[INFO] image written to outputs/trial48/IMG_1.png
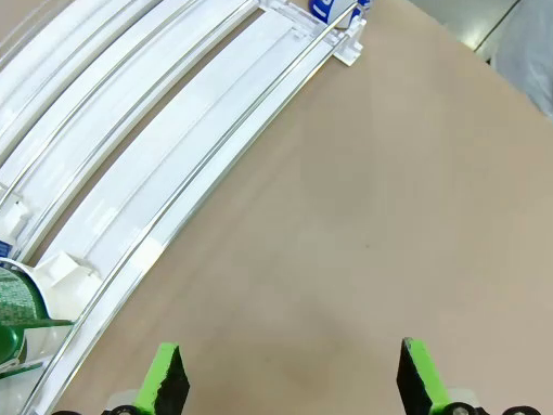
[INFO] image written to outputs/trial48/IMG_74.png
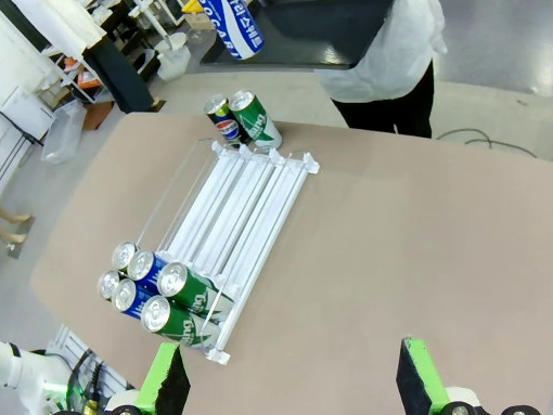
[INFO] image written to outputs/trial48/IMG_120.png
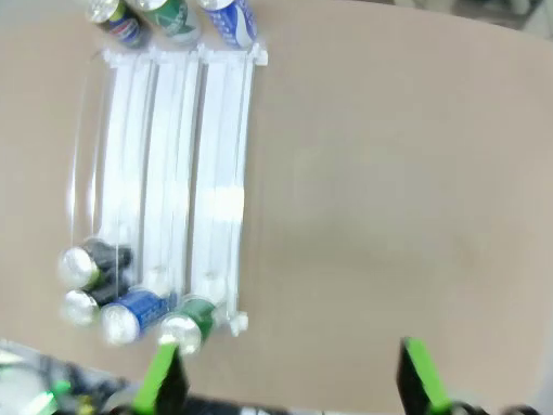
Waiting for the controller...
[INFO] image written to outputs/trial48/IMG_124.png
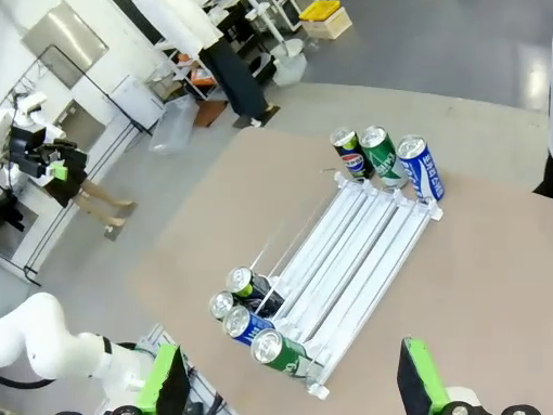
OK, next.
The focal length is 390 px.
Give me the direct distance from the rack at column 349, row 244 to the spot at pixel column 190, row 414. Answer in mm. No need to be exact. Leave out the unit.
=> 576
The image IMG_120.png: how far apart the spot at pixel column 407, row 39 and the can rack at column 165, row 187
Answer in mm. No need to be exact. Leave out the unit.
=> 397
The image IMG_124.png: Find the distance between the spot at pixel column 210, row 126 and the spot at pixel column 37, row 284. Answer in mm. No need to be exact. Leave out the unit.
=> 2612
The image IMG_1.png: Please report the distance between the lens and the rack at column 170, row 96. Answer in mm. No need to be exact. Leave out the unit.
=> 273
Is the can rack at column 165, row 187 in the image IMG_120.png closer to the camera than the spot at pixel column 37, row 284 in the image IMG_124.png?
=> Yes.
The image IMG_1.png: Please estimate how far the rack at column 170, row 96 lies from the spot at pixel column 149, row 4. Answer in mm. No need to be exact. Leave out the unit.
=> 98
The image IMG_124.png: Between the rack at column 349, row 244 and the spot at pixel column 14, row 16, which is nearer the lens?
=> rack at column 349, row 244
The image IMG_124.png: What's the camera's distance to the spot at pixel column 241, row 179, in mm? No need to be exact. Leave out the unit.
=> 1053
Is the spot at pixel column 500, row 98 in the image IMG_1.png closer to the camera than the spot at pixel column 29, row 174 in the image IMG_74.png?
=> Yes.
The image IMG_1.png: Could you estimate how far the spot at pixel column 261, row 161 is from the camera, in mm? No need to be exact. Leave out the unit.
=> 272
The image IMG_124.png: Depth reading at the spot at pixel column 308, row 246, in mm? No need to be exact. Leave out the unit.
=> 774
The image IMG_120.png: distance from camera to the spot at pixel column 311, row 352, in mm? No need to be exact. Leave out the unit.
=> 531
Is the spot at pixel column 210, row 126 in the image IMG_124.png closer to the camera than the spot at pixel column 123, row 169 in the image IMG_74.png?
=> No.
